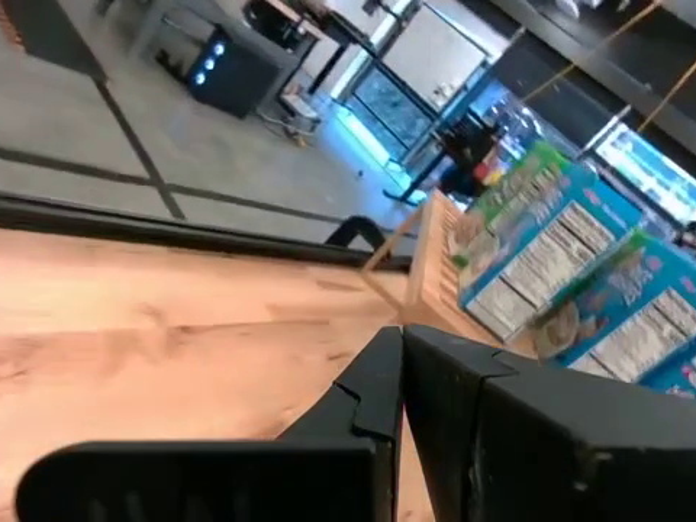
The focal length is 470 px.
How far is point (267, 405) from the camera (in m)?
0.389
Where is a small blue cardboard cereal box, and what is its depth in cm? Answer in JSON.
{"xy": [570, 226], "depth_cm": 28.4}
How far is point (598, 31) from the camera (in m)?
3.680
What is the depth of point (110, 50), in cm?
279.3
